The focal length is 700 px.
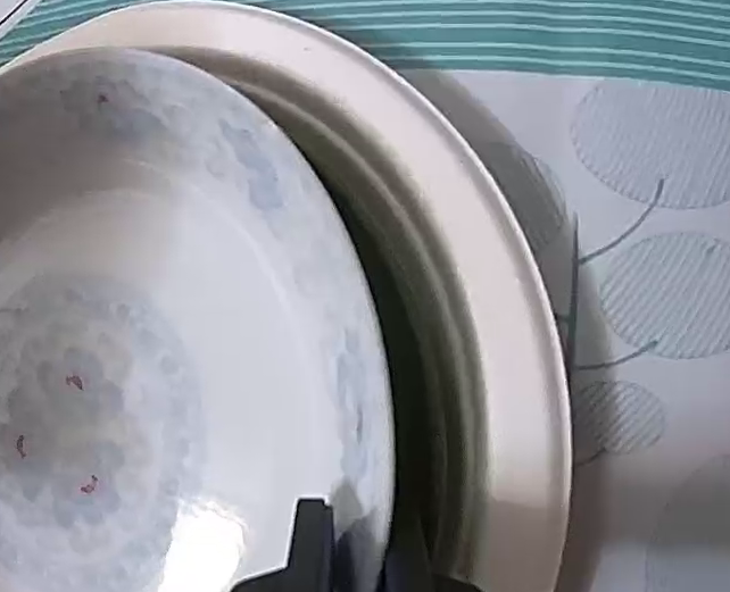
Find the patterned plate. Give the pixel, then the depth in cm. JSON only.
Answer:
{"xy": [110, 365], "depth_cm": 16.1}

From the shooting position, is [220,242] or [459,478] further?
[220,242]

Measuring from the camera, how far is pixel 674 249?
0.14 m

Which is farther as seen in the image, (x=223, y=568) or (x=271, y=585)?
(x=223, y=568)

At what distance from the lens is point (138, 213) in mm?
162

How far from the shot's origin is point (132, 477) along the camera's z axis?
0.15 metres

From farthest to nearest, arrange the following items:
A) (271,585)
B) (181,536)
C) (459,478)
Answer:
(181,536) > (459,478) > (271,585)

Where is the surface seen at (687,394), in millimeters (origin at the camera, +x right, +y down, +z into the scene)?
(67, 20, 133)

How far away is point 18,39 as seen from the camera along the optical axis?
8.23 inches

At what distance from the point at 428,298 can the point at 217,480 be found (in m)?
0.06

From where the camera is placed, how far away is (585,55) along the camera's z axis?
0.15 metres

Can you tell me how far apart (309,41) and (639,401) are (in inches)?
4.18

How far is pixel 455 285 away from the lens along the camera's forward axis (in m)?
0.13

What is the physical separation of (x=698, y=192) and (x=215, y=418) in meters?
0.12

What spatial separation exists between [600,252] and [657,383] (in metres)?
0.03

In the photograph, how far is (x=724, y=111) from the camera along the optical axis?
0.457 ft

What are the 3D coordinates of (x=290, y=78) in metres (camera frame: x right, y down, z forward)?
(-0.017, -0.049, 0.151)

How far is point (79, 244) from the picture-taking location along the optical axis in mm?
167
